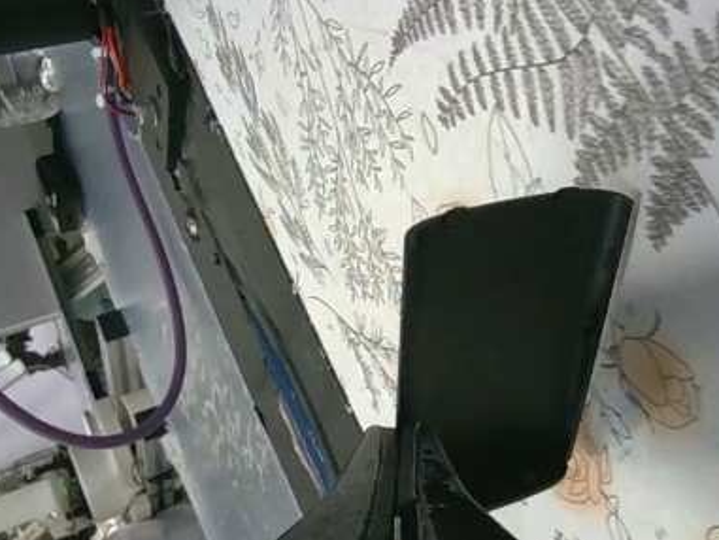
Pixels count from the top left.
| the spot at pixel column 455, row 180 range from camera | 182 mm |
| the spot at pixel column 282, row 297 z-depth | 324 mm |
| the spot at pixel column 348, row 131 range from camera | 225 mm |
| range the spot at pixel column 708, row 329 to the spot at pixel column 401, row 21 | 98 mm |
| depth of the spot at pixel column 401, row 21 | 184 mm |
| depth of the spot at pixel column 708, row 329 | 125 mm |
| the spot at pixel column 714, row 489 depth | 133 mm |
